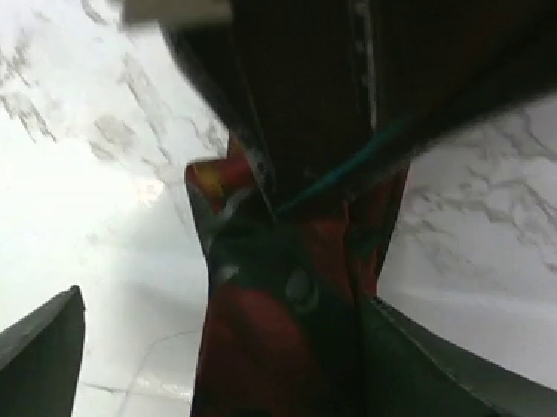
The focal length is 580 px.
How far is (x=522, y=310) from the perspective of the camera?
165mm

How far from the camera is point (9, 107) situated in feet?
0.524

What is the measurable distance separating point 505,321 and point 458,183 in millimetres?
42

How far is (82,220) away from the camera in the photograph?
0.166 metres

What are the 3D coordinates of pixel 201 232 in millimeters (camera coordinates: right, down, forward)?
(-18, 6, 135)

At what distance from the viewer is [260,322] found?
13.2cm

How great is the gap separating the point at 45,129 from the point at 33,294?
51mm

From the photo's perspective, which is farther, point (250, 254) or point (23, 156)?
point (23, 156)

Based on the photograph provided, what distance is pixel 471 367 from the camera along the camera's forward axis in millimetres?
98

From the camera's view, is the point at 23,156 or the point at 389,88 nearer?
the point at 389,88

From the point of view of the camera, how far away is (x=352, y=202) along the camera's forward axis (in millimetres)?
138

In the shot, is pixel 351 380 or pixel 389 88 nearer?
pixel 389 88

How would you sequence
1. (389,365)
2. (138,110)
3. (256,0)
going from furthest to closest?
(138,110) → (389,365) → (256,0)

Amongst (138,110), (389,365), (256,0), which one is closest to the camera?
(256,0)

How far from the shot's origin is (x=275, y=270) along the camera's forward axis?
13.2 cm

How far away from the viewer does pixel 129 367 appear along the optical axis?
0.176 metres

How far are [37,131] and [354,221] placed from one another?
0.304 ft

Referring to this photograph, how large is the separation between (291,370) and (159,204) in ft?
0.202

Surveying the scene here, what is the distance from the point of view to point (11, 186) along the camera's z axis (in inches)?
6.50

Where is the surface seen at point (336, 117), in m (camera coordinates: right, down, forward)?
(0.010, -0.015, 0.101)

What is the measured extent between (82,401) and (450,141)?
0.136 m

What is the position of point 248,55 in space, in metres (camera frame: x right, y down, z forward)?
(-0.005, -0.023, 0.088)

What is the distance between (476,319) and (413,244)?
0.092 ft
